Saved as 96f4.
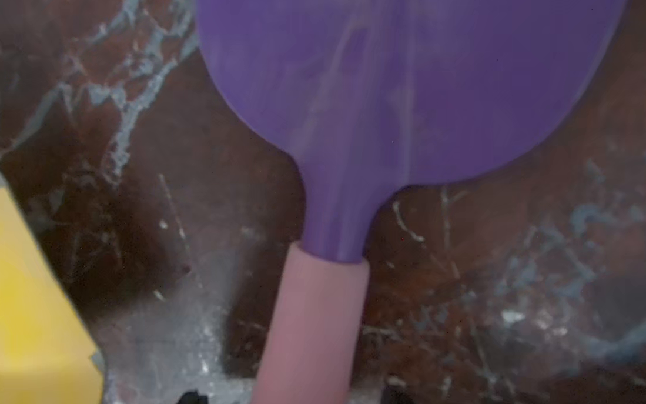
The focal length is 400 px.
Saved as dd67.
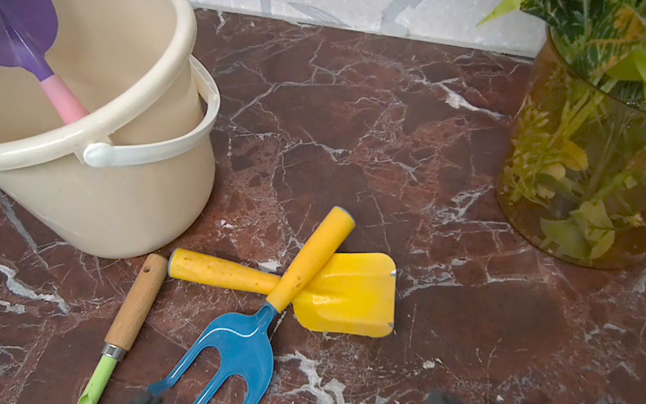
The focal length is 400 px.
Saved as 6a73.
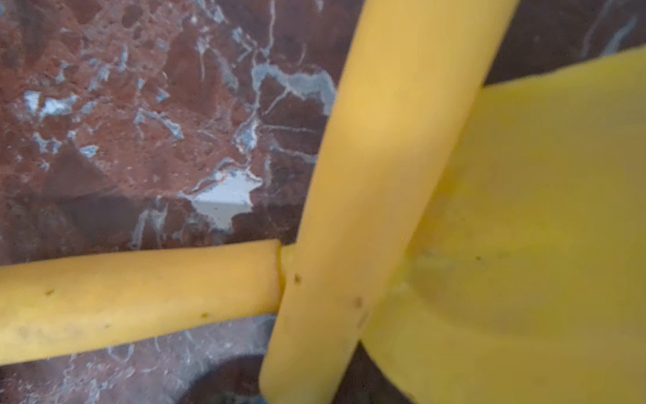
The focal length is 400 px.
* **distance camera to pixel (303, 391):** 8 centimeters.
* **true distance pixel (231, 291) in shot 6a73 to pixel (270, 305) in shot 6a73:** 1 centimeter.
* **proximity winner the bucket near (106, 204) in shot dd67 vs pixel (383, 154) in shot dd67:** The bucket near (106, 204) in shot dd67.
